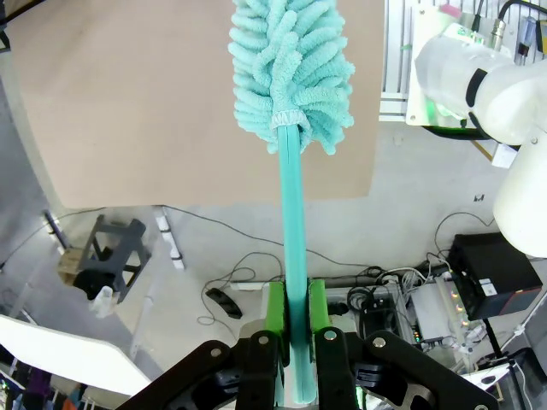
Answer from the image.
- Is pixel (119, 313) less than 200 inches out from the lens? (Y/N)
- Y.
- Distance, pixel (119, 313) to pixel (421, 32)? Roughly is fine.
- 107 inches.
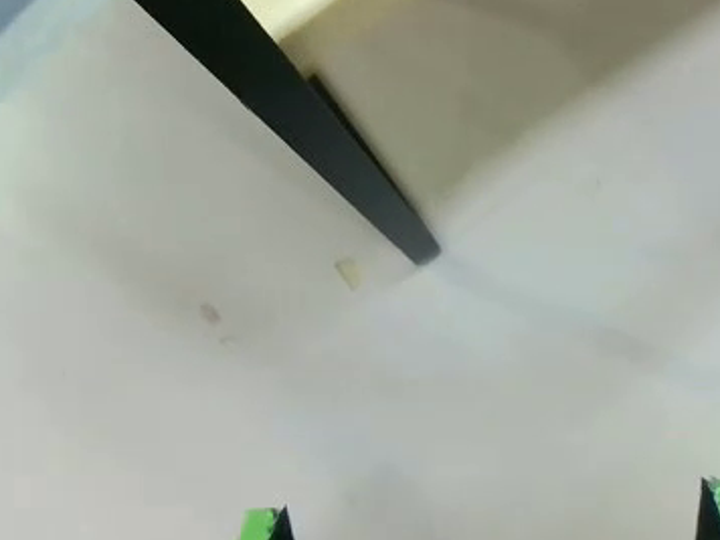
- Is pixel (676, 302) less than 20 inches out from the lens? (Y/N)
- Y.
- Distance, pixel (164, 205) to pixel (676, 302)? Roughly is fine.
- 8 inches.
